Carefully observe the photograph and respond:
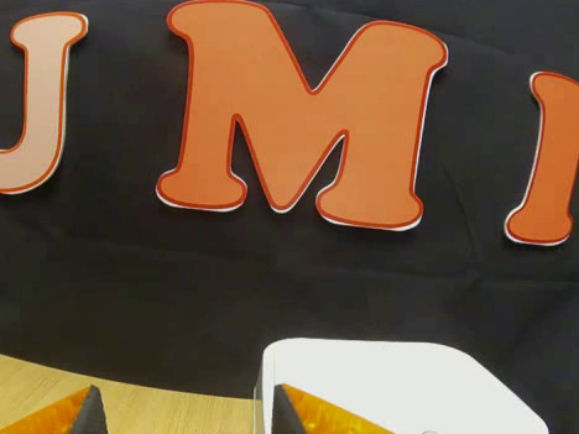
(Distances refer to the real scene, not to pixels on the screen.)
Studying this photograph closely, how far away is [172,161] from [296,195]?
16.7 cm

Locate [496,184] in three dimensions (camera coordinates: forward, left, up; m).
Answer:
(0.528, -0.313, 0.053)

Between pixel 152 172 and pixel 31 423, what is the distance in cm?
43.3

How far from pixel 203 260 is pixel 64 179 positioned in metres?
0.24

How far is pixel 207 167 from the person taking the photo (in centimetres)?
49.1

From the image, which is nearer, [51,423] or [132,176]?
[51,423]

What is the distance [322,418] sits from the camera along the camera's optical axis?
12.1cm

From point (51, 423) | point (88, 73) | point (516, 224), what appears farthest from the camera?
point (516, 224)

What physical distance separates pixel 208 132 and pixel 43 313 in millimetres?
433

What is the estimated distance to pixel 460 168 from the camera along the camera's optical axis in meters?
0.52

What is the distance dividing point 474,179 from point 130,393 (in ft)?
2.17

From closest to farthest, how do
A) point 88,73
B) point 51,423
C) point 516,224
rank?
point 51,423, point 88,73, point 516,224

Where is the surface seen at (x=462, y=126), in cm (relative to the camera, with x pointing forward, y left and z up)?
(50.1, -24.8, 13.7)

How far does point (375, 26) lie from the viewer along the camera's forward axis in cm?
45.2

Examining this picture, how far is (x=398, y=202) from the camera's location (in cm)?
52.5

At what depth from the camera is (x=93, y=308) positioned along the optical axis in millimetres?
543

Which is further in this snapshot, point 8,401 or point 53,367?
point 53,367

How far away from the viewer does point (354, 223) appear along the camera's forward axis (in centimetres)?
52.7

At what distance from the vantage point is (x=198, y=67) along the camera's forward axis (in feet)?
1.48

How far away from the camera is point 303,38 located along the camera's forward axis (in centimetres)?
45.2

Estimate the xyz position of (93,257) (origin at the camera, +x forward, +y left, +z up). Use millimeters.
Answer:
(520, 282, -69)

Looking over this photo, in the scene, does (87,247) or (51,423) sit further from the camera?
(87,247)

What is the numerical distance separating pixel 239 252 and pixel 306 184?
140 millimetres
